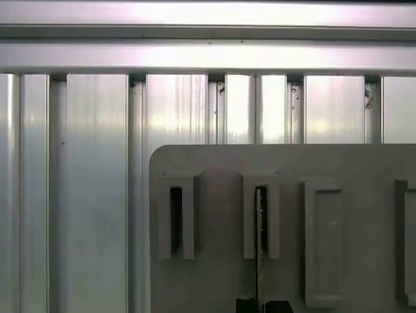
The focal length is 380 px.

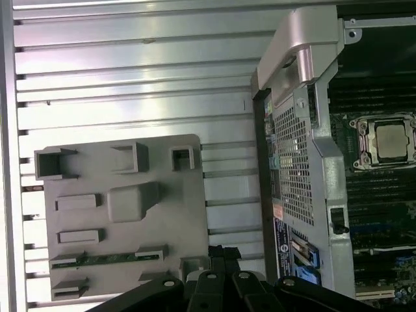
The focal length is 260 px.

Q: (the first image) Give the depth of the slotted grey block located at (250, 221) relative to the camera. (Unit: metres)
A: around 0.160 metres
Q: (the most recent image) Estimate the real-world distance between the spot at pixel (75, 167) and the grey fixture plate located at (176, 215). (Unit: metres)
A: around 0.154 metres
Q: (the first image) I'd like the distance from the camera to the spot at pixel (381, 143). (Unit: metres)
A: around 0.177 metres
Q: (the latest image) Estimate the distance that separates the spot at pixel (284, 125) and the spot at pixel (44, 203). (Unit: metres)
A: around 0.333 metres
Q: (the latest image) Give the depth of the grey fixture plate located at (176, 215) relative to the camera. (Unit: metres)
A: around 0.353 metres
